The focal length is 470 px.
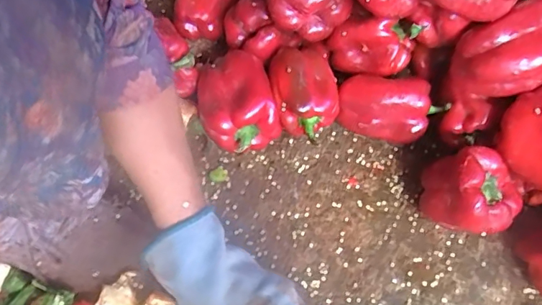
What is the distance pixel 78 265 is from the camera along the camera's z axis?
0.398m

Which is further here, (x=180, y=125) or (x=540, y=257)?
(x=540, y=257)

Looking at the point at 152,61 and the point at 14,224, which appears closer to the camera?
the point at 152,61

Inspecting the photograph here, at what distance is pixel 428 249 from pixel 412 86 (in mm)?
157

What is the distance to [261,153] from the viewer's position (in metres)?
0.500

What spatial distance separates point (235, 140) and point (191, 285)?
0.177 m

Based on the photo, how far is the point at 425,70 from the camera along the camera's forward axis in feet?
1.659

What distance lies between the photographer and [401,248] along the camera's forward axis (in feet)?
1.494

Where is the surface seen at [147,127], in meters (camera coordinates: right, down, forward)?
(-0.083, -0.017, 0.319)

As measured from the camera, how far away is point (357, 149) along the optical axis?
0.496 meters

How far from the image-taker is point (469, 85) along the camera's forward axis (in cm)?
42.6

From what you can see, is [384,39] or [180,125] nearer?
[180,125]

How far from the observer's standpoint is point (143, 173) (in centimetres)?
32.7

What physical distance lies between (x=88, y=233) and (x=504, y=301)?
37.5 centimetres

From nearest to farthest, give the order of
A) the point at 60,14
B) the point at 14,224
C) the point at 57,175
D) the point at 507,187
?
1. the point at 60,14
2. the point at 57,175
3. the point at 14,224
4. the point at 507,187

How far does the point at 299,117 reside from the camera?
467 mm

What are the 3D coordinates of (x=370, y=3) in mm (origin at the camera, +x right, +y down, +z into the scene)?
(84, -125, 398)

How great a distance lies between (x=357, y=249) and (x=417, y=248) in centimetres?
5.7

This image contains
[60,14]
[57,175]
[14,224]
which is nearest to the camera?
[60,14]

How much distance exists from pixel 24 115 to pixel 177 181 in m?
0.190

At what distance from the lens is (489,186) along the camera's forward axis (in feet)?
1.334

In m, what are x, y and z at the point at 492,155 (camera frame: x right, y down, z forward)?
(0.193, 0.003, 0.410)

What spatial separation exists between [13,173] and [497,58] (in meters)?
0.363
